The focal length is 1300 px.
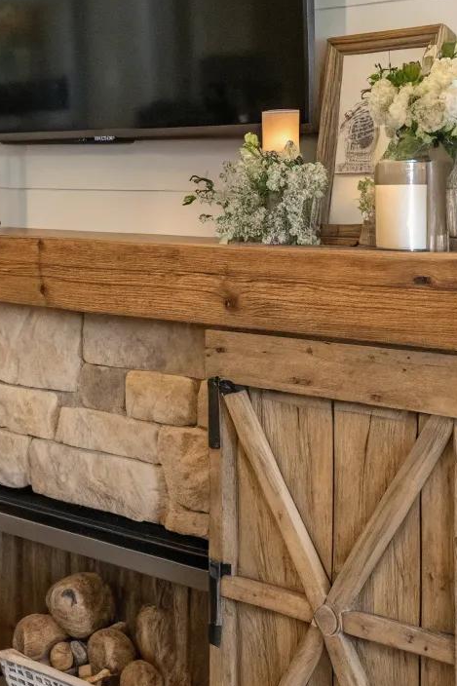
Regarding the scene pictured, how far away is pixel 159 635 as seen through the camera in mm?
2851

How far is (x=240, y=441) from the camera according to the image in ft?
7.42

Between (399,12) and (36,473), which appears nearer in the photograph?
(399,12)

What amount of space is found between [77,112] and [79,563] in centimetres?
108

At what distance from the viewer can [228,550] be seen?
230 centimetres

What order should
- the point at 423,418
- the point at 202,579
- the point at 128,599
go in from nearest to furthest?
the point at 423,418 → the point at 202,579 → the point at 128,599

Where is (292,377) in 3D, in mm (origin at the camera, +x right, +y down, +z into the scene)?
(105, 56, 2164)

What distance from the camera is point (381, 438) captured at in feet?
6.82

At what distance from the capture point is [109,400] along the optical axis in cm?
265

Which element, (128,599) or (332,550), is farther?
(128,599)

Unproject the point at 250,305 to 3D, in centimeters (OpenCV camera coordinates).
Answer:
(4, -6, 220)

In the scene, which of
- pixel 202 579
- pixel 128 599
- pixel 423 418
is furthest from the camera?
pixel 128 599

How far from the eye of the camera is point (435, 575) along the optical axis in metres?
2.03

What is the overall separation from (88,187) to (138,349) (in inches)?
20.4

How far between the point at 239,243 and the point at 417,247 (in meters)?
0.35

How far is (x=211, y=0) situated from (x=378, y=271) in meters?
0.76

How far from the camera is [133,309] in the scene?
2402 millimetres

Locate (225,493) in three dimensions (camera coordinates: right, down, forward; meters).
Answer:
(-0.01, 0.26, 2.29)

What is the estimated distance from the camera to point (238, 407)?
2.25 m

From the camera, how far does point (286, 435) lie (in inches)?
86.8

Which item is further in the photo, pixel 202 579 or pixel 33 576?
pixel 33 576

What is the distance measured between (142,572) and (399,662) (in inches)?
28.0

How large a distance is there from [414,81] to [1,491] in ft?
4.64
